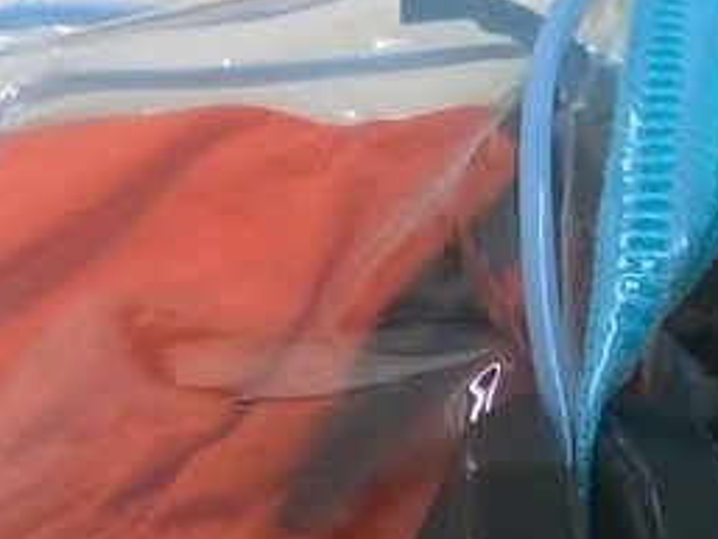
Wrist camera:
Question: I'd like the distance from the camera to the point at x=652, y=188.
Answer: 9.4 centimeters.

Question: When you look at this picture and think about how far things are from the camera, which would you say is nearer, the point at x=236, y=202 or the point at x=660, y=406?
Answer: The point at x=660, y=406.

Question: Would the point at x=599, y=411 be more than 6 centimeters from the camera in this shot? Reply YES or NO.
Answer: YES.

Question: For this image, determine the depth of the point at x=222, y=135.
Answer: 21.5 centimeters.

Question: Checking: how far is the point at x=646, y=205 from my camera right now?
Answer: 9.2 centimeters.

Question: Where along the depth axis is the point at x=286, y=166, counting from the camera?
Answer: 20.7 centimeters.

